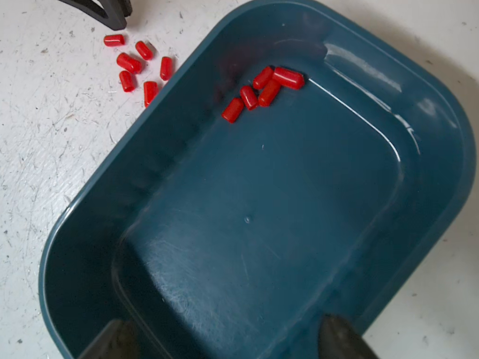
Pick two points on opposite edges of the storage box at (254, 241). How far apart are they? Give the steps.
Physical span ~ 17.6 cm
Endpoints: (123, 135), (366, 332)
Span in the image = sqrt((366 - 123)**2 + (332 - 135)**2) = 313 px
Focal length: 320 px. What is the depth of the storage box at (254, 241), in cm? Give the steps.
Depth = focal length * physical span / span in the image = 320 * 17.6 / 313 = 18.0 cm
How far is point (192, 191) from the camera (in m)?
0.249
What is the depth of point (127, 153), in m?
0.214
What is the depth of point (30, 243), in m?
0.275
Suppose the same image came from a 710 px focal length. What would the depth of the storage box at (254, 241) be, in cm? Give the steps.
Depth = focal length * physical span / span in the image = 710 * 17.6 / 313 = 39.9 cm
